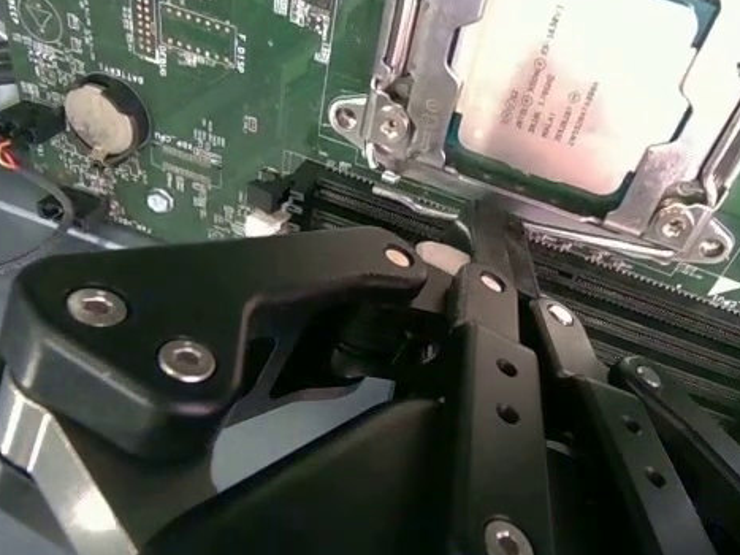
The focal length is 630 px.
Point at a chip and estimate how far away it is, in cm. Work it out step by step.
Location: (574, 62)
Edges: (462, 43), (686, 111)
Size in pixels = √((686 - 462)² + (111 - 43)²) = 234 px
Real size ≈ 4.9 cm
Depth = focal length · real size / size in pixels = 630 · 4.9 / 234 = 13.2 cm
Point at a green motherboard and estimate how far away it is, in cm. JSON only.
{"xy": [232, 7], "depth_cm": 14.7}
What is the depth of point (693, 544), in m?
0.07
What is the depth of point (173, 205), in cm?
18.9
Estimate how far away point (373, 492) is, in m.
0.07
